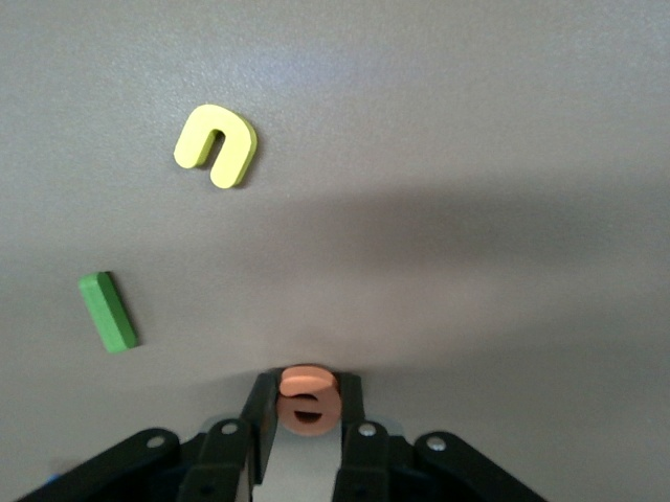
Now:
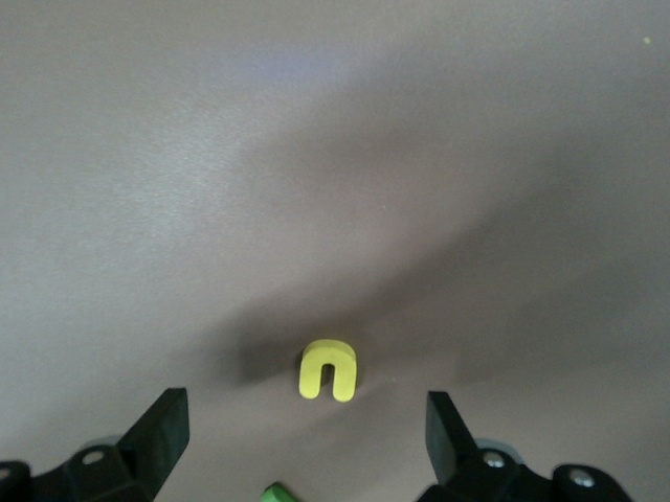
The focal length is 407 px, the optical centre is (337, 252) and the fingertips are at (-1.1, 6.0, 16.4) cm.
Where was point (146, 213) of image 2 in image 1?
out of view
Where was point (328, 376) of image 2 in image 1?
[212, 151]
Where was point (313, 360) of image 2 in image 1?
[205, 118]
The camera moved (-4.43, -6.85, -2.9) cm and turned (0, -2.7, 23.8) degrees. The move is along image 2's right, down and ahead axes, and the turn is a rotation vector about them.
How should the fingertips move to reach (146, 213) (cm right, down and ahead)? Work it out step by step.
Match in image 1: out of view, so can't triangulate
Depth ≈ 16.1 cm
Right of the camera = (x − centre x) × depth ÷ focal length = (146 − 337) × 16.1 ÷ 407 = -7.6 cm
Down from the camera = (y − centre y) × depth ÷ focal length = (213 − 252) × 16.1 ÷ 407 = -1.5 cm
Offset = (right, down, depth) − fingertips = (-7.6, -1.5, 16.1) − (-1.1, 6.0, 16.4) = (-6.5, -7.5, -0.3) cm
Between the fingers? no
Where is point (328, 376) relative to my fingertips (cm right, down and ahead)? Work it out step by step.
Match in image 1: (212, 151)
Lens distortion: small
With the camera's turn undone = (212, 151) rotated by (0, 2.7, -23.8) degrees = (203, 207)
Shift in y = 207 − 376 = -169 px
Pixels from centre = 207 − 252 = -45 px
Depth = (focal length × move down − pixels from centre × move ahead) ÷ shift = (407 × (-6.85) − (-45) × (-2.9)) ÷ (-169) = (-2787.95 − 130.5) ÷ (-169) = -2918.45 ÷ (-169) = 17.3 cm
Right of the camera = (x − centre x) × depth ÷ focal length = (328 − 337) × 17.3 ÷ 407 = -0.4 cm
Down from the camera = (y − centre y) × depth ÷ focal length = (376 − 252) × 17.3 ÷ 407 = 5.3 cm
Offset = (right, down, depth) − fingertips = (-0.4, 5.3, 17.3) − (-1.1, 6.0, 16.4) = (0.7, -0.7, 0.9) cm
Between the fingers? maybe
